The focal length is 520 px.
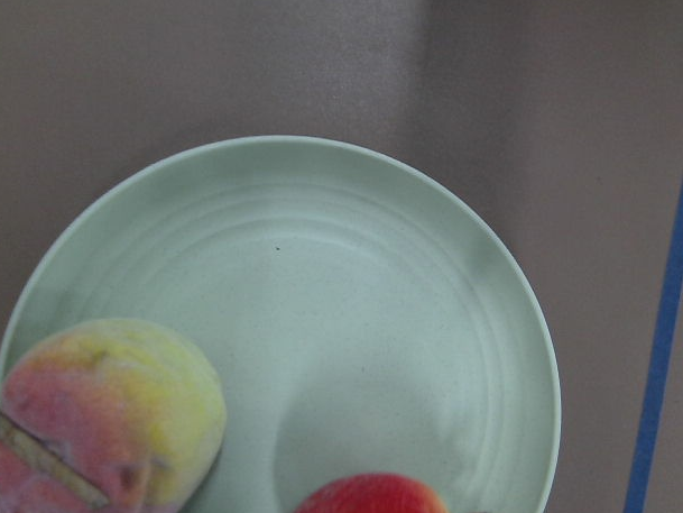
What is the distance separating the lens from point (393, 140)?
241mm

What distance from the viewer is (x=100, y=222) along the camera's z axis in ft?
0.675

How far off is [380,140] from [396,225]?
0.041 m

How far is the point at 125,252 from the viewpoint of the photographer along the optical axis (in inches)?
8.57

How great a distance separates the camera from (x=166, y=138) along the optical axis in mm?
233

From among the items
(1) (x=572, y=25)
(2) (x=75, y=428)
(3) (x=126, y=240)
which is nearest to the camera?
(2) (x=75, y=428)

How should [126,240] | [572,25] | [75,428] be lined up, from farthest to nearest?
[572,25]
[126,240]
[75,428]

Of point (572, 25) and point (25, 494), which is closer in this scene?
point (25, 494)

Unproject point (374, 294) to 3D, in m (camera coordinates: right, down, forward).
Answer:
(0.015, 0.017, 0.235)

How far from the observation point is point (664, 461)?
254 mm

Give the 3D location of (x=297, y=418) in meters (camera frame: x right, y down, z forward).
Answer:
(-0.020, 0.073, 0.233)

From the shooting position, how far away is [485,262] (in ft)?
0.731

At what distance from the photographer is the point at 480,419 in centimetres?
23.5

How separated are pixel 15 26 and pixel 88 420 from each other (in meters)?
0.178

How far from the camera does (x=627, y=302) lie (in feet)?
0.823

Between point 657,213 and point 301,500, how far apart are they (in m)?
0.217

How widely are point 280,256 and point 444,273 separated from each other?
74mm

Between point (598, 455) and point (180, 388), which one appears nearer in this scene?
point (180, 388)

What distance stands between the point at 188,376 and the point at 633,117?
23.4cm

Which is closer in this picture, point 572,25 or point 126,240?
point 126,240

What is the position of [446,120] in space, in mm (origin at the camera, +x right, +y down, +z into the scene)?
(49, -64, 243)

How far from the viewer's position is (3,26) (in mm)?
226

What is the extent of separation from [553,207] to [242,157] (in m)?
0.147
